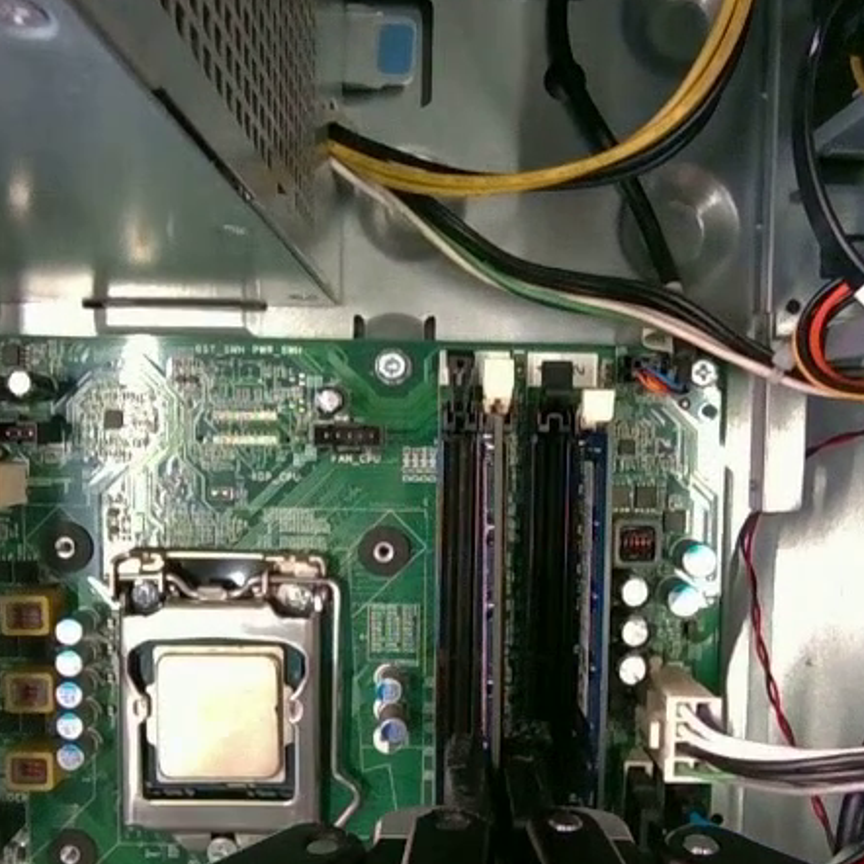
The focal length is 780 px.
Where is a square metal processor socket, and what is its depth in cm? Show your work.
Position in the image: (216, 728)
Edges: (216, 648), (216, 782)
Size in the image = 782 - 648 = 134 px
Physical size ≈ 3.2 cm
Distance = focal length * physical size / size in the image = 780 * 3.2 / 134 = 18.6 cm
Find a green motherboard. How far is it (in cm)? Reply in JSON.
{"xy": [6, 474], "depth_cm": 17.2}
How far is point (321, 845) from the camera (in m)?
0.10
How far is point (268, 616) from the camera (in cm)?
17.9
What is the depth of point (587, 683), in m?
0.16
